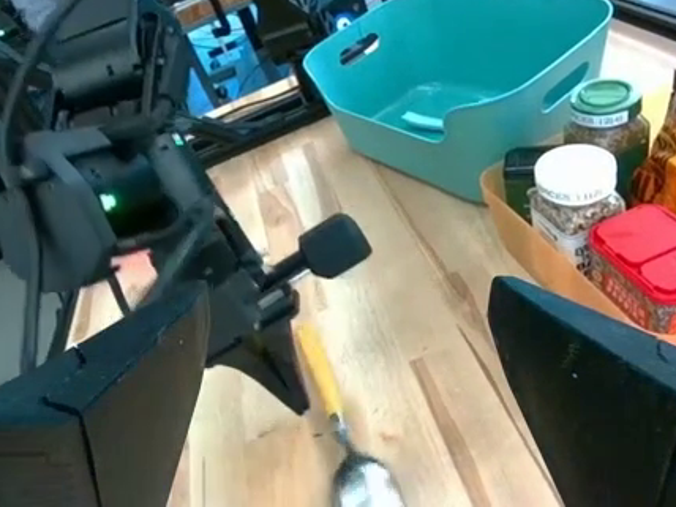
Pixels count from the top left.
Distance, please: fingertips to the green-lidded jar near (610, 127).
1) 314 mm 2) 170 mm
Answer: 1)
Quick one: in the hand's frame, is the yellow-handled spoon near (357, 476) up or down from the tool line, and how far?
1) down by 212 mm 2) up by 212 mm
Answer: 1)
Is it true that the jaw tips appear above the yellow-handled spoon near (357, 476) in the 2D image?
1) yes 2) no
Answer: 1)
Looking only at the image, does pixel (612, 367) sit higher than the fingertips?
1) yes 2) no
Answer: 2)
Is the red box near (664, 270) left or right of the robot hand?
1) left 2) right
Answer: 2)
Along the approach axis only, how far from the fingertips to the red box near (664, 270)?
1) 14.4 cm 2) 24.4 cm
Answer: 1)
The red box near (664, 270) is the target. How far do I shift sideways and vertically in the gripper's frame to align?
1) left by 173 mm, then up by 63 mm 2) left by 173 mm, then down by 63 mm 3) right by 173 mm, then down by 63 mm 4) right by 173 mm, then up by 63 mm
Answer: 3)
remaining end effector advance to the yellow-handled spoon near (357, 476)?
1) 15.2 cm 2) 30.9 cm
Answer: 1)
